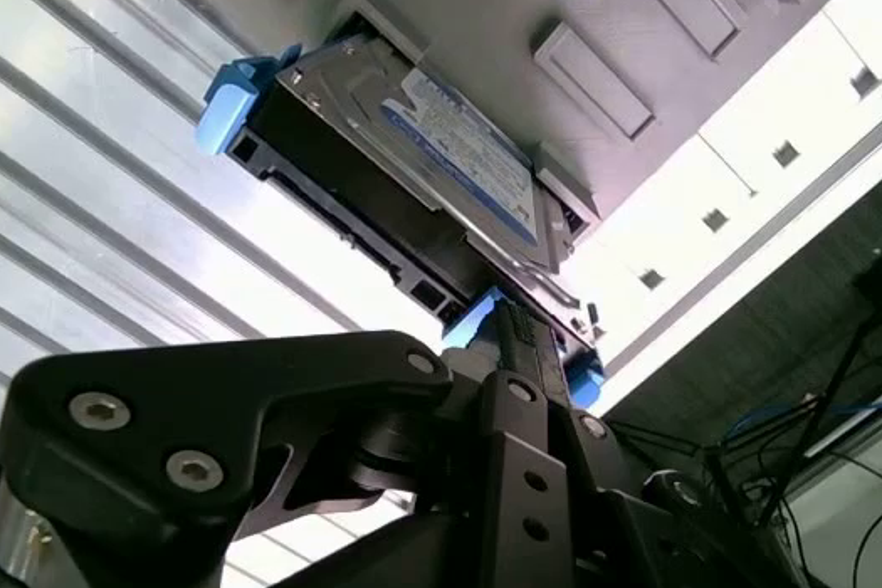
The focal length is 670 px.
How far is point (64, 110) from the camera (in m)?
0.294
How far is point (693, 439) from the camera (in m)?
1.365
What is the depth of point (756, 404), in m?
1.315
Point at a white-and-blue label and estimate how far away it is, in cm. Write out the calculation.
Location: (452, 133)
Edge pixels: (403, 90), (534, 206)
Size in pixels = √((534 - 403)² + (206 - 90)²) = 175 px
Physical size ≈ 5.6 cm
Depth = focal length · physical size / size in pixels = 670 · 5.6 / 175 = 21.4 cm
